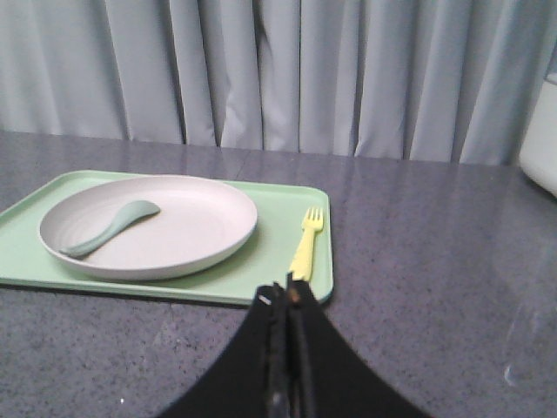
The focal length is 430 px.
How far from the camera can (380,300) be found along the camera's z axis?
396 mm

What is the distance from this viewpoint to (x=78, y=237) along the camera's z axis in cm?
46.4

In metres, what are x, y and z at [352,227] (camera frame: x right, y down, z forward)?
(0.094, 0.035, 0.528)

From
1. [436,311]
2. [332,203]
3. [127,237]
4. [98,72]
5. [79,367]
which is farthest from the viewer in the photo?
[98,72]

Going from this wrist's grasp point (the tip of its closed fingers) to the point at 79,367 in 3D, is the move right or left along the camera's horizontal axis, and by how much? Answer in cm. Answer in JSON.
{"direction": "left", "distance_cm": 14.3}

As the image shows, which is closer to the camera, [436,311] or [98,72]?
[436,311]

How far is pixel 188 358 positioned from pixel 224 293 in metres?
0.079

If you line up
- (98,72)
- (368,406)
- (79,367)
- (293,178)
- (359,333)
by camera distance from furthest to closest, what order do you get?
(98,72) → (293,178) → (359,333) → (79,367) → (368,406)

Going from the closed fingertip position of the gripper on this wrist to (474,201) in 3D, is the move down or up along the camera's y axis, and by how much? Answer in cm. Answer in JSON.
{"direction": "up", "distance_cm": 2.8}

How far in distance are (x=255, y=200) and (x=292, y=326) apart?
0.495m

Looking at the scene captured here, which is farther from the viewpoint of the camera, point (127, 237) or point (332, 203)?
point (332, 203)

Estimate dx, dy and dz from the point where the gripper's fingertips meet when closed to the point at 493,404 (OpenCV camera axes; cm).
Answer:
(14.6, 10.8, 17.9)

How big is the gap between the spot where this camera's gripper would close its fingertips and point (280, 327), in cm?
2.7

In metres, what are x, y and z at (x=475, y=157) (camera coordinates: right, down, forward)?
(0.358, -0.075, 0.773)

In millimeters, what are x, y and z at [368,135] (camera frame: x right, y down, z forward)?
(171, -117, 791)

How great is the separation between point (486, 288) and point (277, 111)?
1.612ft

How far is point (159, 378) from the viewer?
304 mm

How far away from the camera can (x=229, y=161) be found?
0.738 metres

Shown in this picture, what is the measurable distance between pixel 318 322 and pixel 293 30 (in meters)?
0.711

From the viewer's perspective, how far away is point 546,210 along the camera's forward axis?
60.0 cm

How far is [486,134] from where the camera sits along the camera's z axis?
0.754 meters

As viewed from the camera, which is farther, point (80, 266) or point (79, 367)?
point (80, 266)

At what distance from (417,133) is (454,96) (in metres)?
0.086

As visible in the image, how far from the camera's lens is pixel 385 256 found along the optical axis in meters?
0.468

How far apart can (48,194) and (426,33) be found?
2.053ft

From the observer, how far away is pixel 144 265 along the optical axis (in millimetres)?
424

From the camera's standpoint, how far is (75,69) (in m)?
0.789
